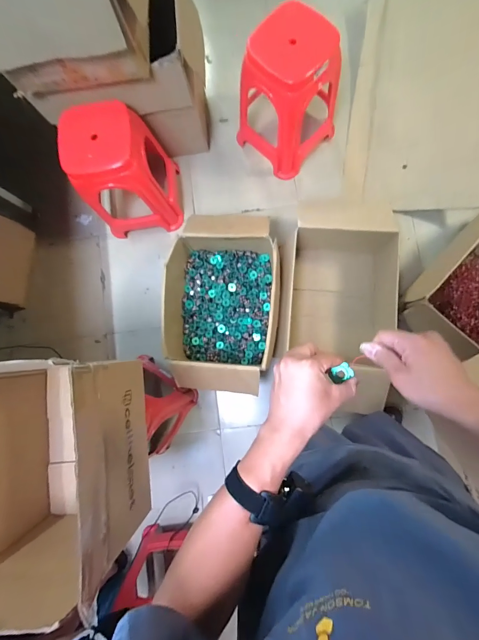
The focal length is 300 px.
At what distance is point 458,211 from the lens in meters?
1.30

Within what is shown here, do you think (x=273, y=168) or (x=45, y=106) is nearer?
(x=45, y=106)

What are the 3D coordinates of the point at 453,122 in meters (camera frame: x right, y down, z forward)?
(0.882, -0.812, 1.256)

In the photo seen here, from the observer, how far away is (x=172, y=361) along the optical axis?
1124 millimetres

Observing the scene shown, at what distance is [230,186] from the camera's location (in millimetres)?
1510

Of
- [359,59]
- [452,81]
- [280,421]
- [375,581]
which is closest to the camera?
[375,581]

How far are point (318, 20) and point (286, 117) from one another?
28.1 cm

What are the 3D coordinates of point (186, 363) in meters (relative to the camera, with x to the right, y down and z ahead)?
(-0.199, 0.163, 1.144)

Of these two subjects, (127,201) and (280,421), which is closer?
(280,421)

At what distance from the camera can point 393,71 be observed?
4.477ft

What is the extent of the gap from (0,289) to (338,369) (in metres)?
1.61

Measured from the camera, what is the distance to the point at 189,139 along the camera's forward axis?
1384 millimetres

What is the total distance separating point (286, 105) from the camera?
3.704 ft

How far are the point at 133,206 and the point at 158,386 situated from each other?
942 mm

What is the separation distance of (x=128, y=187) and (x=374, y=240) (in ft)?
3.26

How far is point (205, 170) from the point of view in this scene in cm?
150.3

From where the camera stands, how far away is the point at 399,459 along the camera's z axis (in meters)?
0.45

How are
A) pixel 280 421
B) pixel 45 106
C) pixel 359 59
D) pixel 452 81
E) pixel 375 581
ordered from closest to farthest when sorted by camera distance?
pixel 375 581 < pixel 280 421 < pixel 45 106 < pixel 452 81 < pixel 359 59

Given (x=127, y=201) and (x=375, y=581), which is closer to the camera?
(x=375, y=581)

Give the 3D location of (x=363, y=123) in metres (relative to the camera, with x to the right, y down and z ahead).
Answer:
(0.583, -0.921, 1.432)

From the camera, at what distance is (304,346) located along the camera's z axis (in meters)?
0.40

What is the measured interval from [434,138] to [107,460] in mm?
1693

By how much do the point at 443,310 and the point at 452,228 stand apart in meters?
0.38
